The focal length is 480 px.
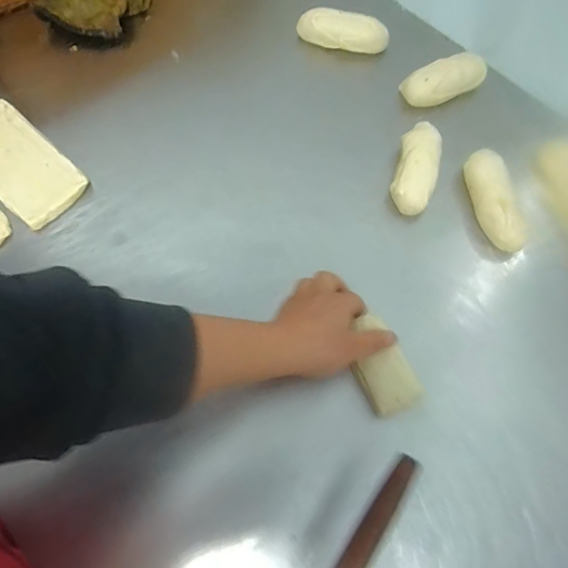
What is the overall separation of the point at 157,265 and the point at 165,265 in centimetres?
1.0

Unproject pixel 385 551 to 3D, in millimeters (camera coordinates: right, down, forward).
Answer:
(101, 267, 477)

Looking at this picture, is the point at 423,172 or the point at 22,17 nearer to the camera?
the point at 423,172

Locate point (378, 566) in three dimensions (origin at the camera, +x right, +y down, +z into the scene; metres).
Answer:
(0.093, 0.279, 0.471)

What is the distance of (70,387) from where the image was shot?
0.254 m

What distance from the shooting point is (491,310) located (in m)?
0.540

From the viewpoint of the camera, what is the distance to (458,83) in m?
0.616

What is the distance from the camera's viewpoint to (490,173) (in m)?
0.556

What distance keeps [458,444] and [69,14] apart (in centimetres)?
74.5

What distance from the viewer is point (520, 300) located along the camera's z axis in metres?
0.543

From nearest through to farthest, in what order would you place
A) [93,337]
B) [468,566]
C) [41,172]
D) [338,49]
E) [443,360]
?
[93,337] → [468,566] → [443,360] → [41,172] → [338,49]

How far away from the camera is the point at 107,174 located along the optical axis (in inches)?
23.84

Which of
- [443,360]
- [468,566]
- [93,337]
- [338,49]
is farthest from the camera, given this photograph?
[338,49]

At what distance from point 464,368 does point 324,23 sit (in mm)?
482

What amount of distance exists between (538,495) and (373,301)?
250mm

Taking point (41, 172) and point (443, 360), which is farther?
point (41, 172)

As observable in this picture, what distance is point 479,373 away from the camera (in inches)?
20.42

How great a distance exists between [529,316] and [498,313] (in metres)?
0.034

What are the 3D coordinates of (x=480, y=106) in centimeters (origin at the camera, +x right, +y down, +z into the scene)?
(26.0, -23.6, 63.3)

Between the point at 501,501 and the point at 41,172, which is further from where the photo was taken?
the point at 41,172

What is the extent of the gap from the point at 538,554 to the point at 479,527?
0.181ft

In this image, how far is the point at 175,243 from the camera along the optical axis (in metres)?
0.562

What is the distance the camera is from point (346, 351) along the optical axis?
1.378ft
